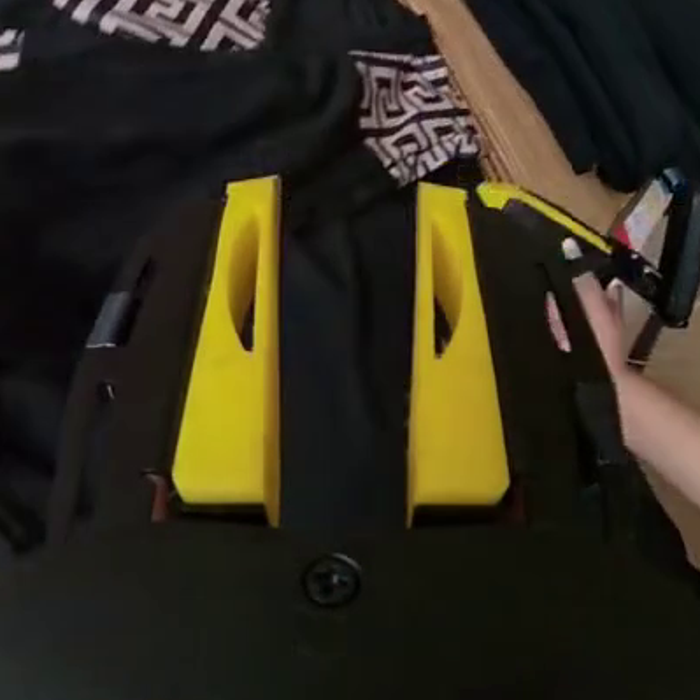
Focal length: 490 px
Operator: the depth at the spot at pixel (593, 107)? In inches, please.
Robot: 20.1 in
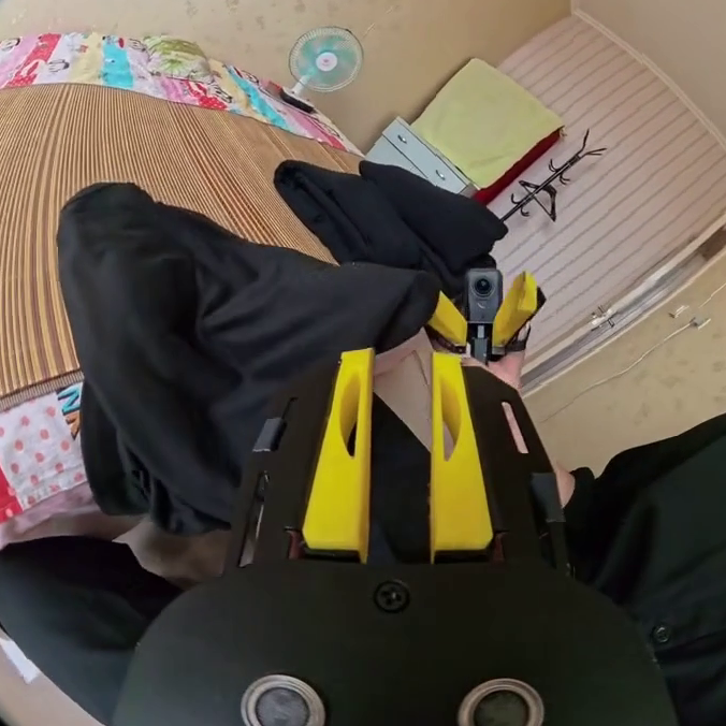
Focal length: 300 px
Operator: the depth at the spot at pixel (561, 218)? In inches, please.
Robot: 82.2 in
